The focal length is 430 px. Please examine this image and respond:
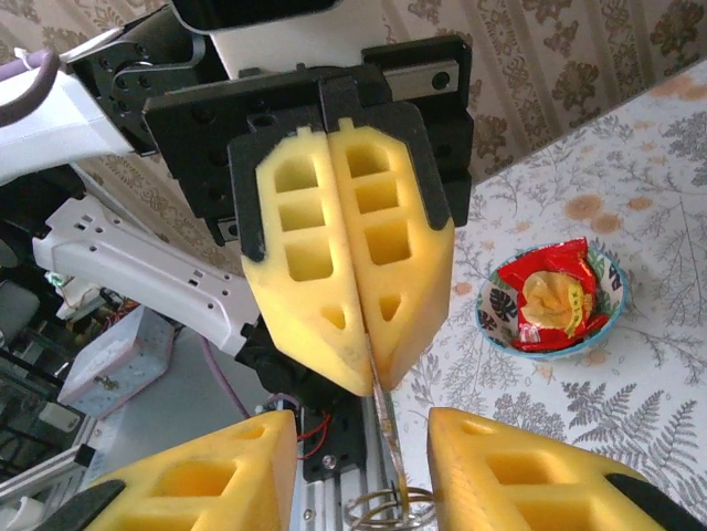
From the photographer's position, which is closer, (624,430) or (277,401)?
(624,430)

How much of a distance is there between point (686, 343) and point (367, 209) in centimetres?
34.9

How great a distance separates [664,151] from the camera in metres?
0.476

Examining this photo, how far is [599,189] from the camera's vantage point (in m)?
0.490

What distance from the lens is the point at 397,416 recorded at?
1.426 ft

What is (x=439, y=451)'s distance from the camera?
0.079 m

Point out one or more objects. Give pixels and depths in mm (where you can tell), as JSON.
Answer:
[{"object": "thin metal key", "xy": [381, 412]}, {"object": "red packet", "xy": [557, 298], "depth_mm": 381}]

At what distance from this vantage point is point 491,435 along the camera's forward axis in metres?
0.076

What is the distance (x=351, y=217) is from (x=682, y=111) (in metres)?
0.579

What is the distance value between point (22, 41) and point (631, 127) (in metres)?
0.778

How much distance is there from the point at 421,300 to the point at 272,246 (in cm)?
3.6

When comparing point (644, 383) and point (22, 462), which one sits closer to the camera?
point (644, 383)

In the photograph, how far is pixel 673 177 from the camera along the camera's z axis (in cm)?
44.6

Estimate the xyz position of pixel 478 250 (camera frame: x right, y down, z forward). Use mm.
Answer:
(151, -18, 532)

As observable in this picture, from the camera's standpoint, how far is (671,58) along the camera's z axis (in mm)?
614

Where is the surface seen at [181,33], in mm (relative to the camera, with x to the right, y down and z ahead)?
(-86, -114, 210)

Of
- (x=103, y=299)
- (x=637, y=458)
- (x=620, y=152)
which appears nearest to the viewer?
(x=637, y=458)

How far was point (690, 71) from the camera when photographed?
53.8 centimetres
